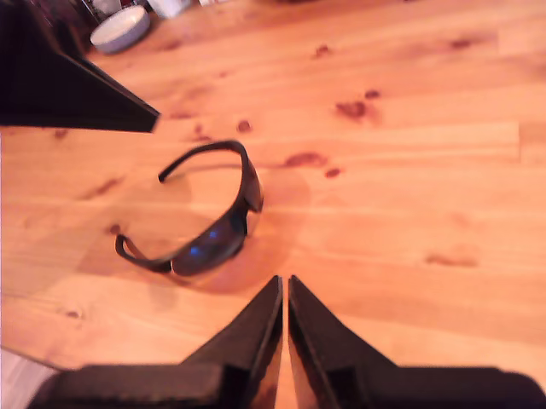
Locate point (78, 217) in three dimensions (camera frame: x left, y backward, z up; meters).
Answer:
(0.241, -0.465, -0.013)

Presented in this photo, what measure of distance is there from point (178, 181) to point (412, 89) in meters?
0.265

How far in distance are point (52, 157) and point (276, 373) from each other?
60.5 centimetres

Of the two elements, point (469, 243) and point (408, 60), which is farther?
point (408, 60)

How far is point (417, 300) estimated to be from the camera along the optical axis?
0.842 feet

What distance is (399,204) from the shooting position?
1.008 ft

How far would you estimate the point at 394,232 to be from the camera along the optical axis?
29.4 cm

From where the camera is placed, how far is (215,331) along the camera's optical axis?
0.298m

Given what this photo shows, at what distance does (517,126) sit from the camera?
311 millimetres

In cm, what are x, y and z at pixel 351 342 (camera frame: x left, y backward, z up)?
(-1.6, -8.6, -3.0)

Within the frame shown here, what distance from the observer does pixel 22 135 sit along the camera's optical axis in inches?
27.35

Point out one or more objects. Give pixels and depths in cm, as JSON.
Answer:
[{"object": "sunglasses", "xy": [209, 243], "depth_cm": 31.0}]

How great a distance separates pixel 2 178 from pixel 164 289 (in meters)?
0.445

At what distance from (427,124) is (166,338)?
0.289 metres

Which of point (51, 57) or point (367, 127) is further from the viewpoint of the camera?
point (367, 127)

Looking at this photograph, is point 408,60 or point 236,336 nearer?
point 236,336

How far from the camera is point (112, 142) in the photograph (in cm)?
55.1

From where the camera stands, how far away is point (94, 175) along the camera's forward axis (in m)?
0.513
